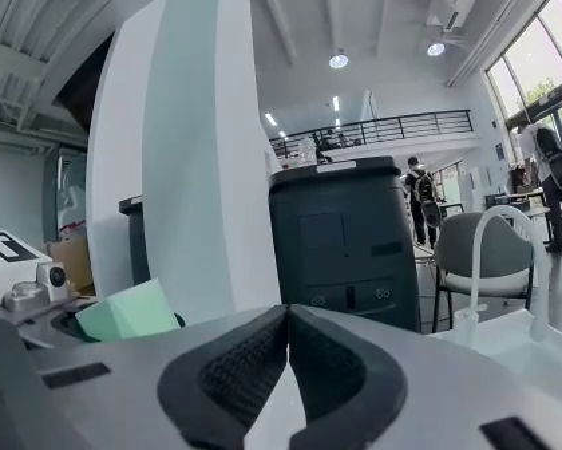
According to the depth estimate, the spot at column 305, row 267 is 70.5 centimetres from the camera.
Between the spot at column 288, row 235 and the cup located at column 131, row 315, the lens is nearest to the cup located at column 131, row 315.
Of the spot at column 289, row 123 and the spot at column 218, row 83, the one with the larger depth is the spot at column 289, row 123.
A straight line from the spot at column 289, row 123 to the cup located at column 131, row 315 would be 672.0 centimetres long.
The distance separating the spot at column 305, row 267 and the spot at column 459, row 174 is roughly 688.4 centimetres.
